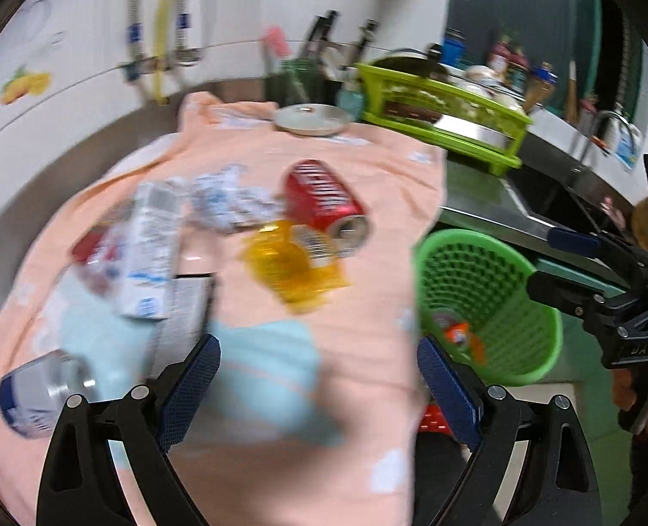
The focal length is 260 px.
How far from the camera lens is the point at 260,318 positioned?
0.729 ft

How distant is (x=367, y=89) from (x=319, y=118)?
149 mm

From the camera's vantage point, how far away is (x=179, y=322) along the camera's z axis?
7.40 inches

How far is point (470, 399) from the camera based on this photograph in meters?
0.066

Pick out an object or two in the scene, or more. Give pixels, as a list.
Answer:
- clear bottle (42, 391)

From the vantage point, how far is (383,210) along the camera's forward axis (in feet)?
1.130

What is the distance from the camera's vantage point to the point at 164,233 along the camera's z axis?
0.184 m

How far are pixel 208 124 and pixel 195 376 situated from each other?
26.13 inches

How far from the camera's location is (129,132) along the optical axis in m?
0.358

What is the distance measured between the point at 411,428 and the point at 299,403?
0.092 metres

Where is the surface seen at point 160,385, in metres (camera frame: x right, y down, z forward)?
(-0.055, 0.041, 0.070)

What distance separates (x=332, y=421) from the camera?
0.552 feet

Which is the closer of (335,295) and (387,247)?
(335,295)

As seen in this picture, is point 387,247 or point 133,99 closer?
point 387,247

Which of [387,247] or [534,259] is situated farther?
[534,259]

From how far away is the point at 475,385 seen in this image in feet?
0.235

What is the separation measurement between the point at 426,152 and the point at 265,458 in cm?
54.6

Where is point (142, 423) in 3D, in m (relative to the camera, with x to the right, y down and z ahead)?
(-0.051, 0.045, 0.051)
